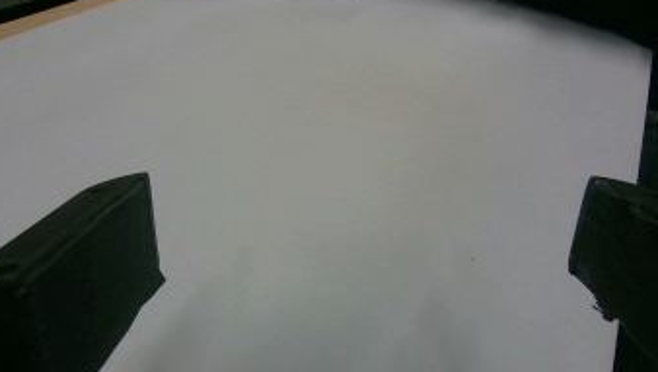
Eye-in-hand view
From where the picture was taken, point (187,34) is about 0.39 metres away.
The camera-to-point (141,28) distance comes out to 0.39 metres.
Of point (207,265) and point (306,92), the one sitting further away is point (306,92).
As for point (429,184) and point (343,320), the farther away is point (429,184).
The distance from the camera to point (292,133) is 0.27 metres.
